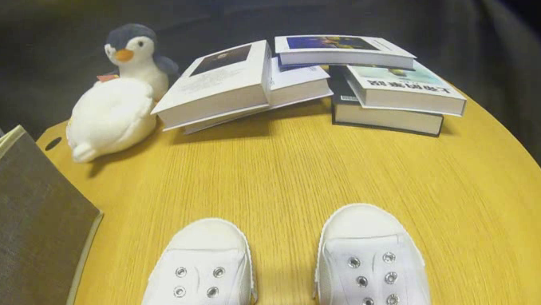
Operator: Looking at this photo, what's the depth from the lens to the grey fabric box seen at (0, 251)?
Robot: 11.9 centimetres
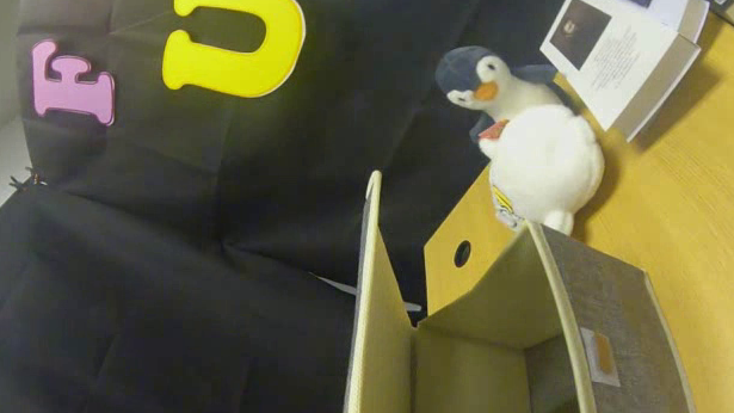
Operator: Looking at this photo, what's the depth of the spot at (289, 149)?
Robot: 90.3 centimetres
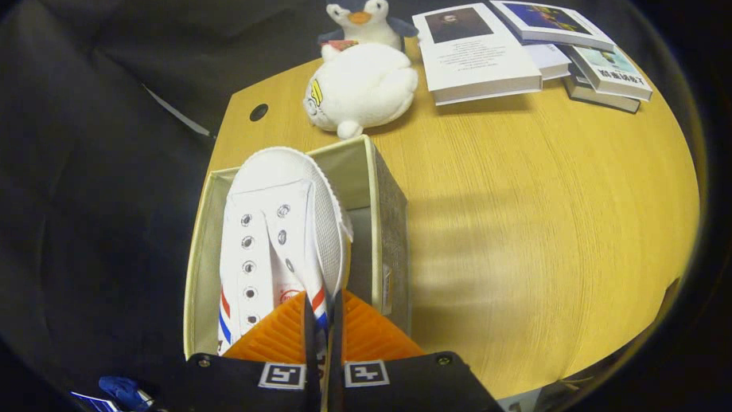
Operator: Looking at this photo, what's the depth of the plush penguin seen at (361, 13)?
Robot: 29.5 centimetres
